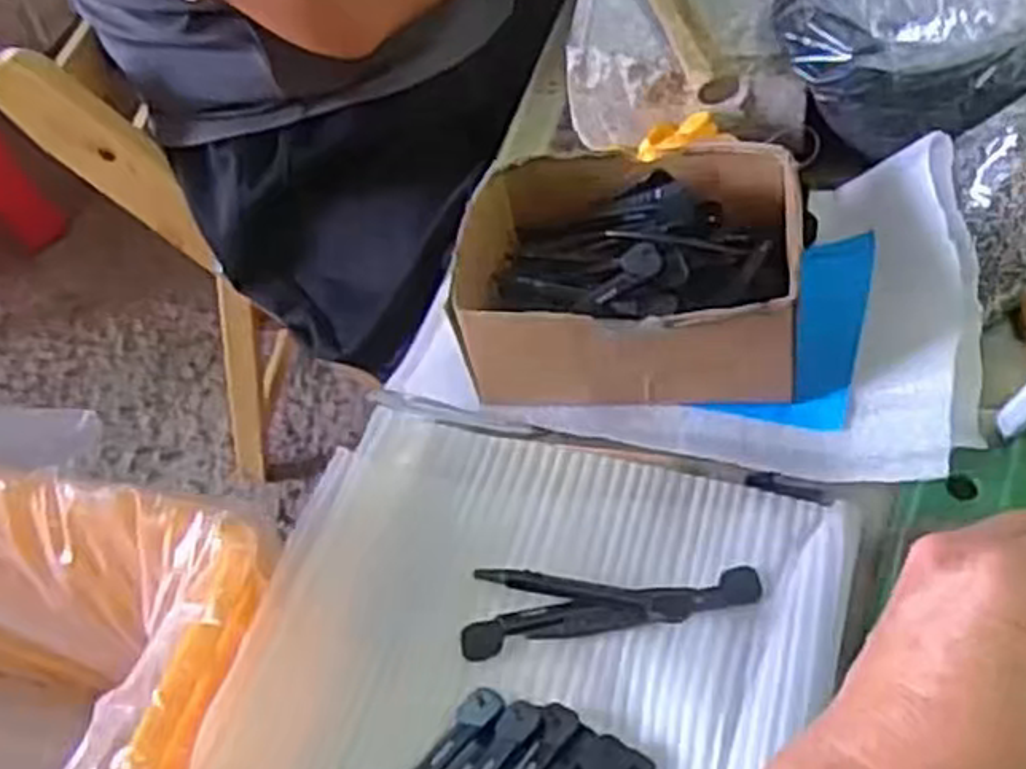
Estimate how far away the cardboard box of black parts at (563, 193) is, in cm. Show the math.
Edges: (448, 278), (799, 278)
Actual size ~ 18.0 cm
Apparent size = 799 - 448 = 351 px
Focal length ~ 1090 px
Distance = focal length * actual size / apparent size = 1090 * 18.0 / 351 = 55.9 cm
